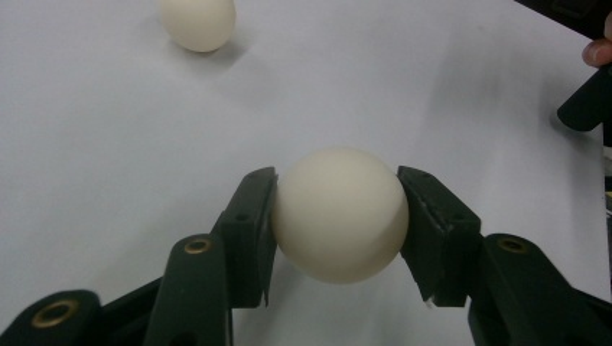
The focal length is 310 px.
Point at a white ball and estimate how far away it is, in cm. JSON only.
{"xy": [341, 205], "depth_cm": 7.0}
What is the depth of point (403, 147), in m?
0.179
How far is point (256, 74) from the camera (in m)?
0.183
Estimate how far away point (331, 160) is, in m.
0.076
